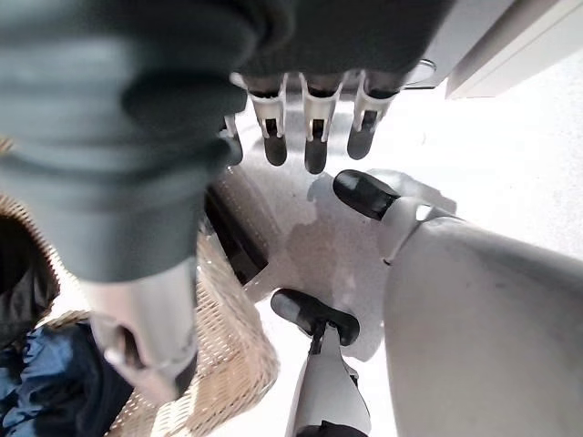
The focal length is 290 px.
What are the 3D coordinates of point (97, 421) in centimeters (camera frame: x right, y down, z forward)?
(-18.0, 18.9, 28.7)

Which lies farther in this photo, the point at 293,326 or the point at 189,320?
the point at 293,326

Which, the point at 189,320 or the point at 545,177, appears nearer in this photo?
the point at 189,320

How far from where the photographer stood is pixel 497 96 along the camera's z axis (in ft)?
1.58

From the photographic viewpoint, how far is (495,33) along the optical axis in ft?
0.98

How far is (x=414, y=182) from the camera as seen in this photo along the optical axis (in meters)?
0.53

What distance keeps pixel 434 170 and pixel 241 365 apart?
468 millimetres

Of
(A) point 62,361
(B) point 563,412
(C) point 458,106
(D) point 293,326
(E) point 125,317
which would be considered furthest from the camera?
(D) point 293,326

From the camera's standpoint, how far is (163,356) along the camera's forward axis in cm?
6.9

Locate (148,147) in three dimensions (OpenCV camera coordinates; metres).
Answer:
(-0.021, -0.014, 0.048)

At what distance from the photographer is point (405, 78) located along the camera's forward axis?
0.11 m

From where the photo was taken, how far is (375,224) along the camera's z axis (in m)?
0.56

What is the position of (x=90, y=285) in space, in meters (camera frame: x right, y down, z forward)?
(-0.037, 0.011, 0.057)

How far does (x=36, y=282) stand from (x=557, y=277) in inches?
17.01

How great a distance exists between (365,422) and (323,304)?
0.31 metres

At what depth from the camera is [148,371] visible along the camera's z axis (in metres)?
0.07

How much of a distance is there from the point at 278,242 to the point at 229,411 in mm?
367

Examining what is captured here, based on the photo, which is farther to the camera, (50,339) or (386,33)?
(50,339)

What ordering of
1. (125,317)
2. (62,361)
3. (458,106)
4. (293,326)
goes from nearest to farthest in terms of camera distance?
(125,317) → (62,361) → (458,106) → (293,326)

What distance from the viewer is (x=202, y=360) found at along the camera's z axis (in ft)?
1.06

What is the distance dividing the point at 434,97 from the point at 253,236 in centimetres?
41.0

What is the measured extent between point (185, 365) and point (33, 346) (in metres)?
0.33

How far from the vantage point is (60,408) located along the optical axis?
10.93 inches
